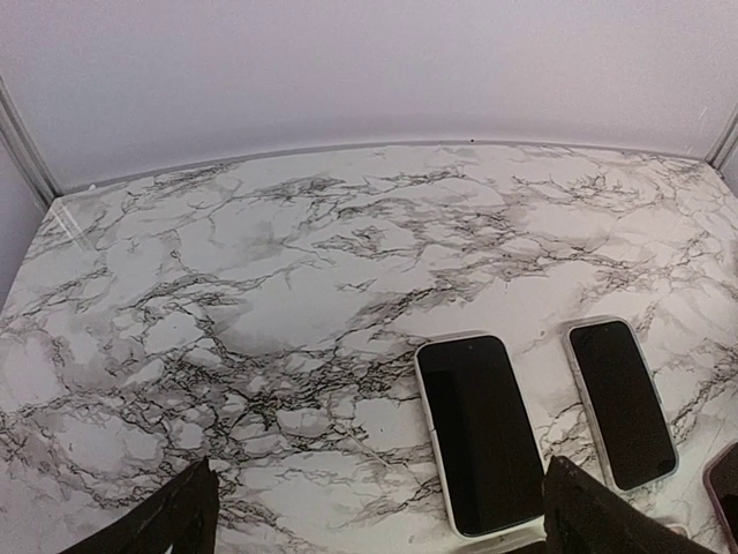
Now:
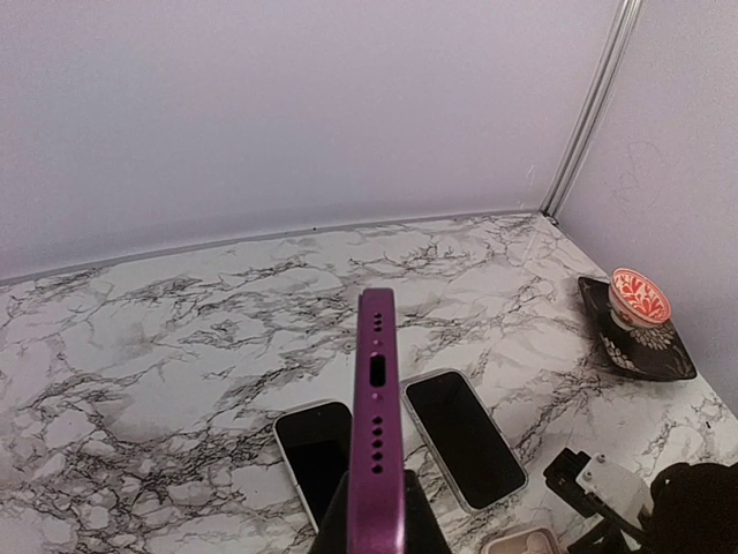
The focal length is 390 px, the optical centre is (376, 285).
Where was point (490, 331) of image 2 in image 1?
[658, 282]
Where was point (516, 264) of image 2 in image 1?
[685, 213]
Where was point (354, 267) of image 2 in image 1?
[517, 185]
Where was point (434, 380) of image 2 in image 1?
[600, 327]
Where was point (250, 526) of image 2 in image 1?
[367, 471]
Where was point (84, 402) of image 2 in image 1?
[195, 305]
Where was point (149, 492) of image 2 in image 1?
[254, 414]
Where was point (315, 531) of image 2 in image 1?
[442, 487]
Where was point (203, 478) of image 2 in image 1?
[321, 406]
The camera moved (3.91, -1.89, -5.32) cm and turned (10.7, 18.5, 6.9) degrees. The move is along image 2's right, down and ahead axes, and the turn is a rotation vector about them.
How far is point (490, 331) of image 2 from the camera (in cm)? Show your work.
In image 1: (658, 282)
Lens distortion: too large to triangulate
Depth by eye ~ 48.2 cm
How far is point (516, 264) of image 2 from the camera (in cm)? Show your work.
In image 1: (685, 213)
Lens distortion: too large to triangulate
Depth by eye ~ 60.9 cm
